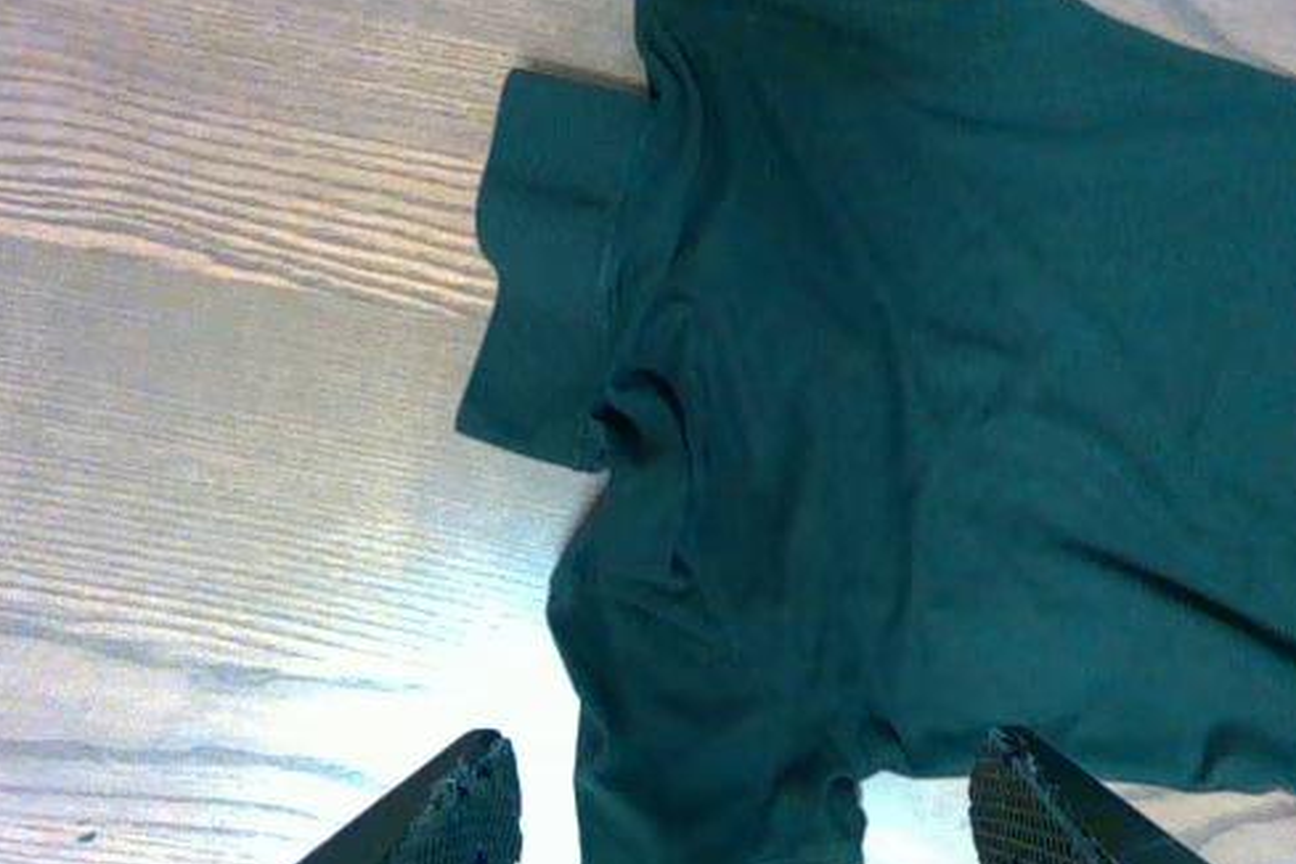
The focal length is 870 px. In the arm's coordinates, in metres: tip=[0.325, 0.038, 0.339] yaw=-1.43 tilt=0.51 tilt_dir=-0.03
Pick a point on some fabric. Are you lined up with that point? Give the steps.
Fabric: pixel (1045, 335)
Going straight down, the gripper lands at: (678, 560)
Offset right in the image ≈ 0.193 m
Offset up in the image ≈ 0.121 m
Image right, in the arm's axes = (cos(yaw), sin(yaw)) = (cos(-1.43), sin(-1.43)) = (0.140, -0.990)
Image up, in the arm's axes = (-sin(yaw), cos(yaw)) = (0.990, 0.140)
Move = offset right × image right + offset up × image up = 0.193 × (0.140, -0.990) + 0.121 × (0.990, 0.140) = (0.147, -0.174) m
Goal = tip + move = (0.325, 0.038) + (0.147, -0.174) = (0.472, -0.136) m
Length of the move = √(0.147² + (-0.174)²) = 0.228 m
Lined up (within 0.02 m)? 0.228 ≥ 0.02, so no
